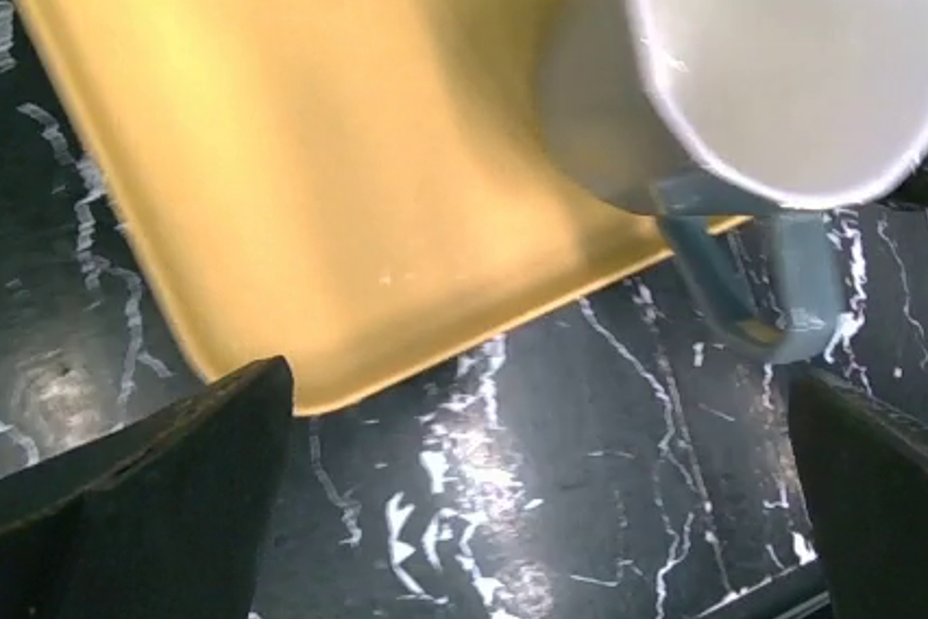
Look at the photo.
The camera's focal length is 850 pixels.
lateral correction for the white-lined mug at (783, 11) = right
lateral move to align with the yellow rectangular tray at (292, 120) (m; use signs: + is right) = -0.078
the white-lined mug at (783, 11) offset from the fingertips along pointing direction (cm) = 8.1
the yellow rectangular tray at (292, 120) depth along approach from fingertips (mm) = 119
